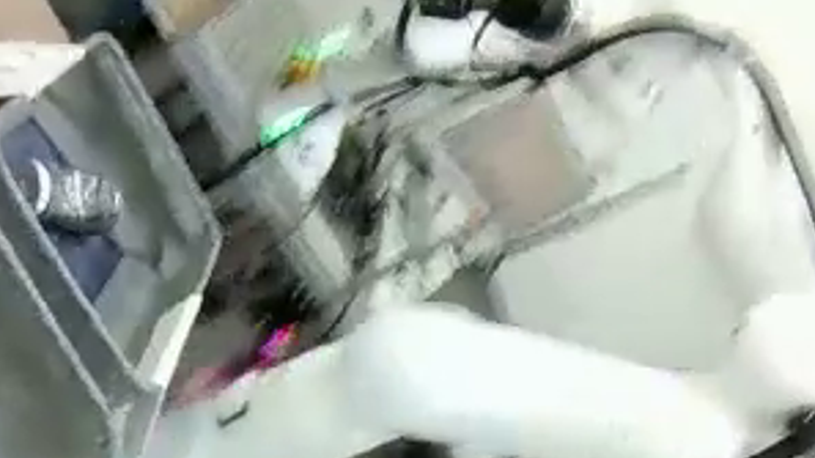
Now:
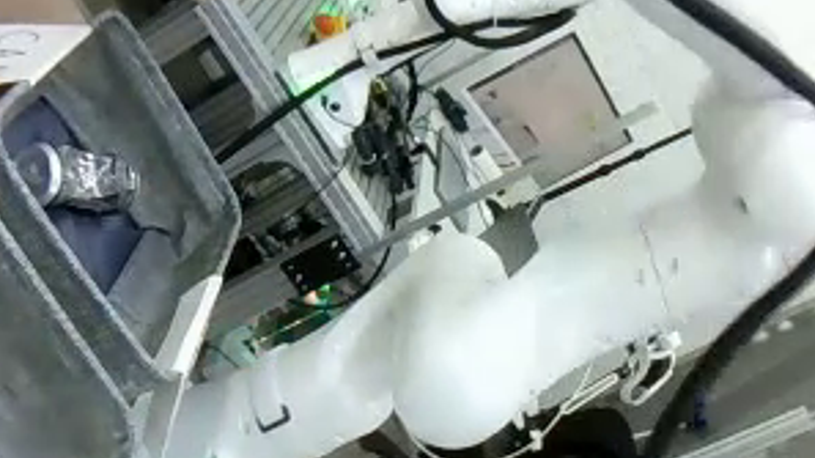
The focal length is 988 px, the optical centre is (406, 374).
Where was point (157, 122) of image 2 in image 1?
[143, 147]
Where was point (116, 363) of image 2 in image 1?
[99, 372]
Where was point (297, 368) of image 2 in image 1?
[269, 399]
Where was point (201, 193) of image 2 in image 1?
[182, 219]
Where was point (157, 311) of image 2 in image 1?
[134, 332]
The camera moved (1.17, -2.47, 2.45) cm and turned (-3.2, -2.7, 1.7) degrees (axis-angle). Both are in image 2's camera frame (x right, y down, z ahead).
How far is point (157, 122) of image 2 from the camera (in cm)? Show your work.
Same point in image 1: (143, 147)
Lens distortion: too large to triangulate
Depth ≈ 81.9 cm
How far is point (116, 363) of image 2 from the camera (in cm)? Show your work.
Same point in image 1: (99, 372)
Lens distortion: too large to triangulate
Depth ≈ 60.0 cm
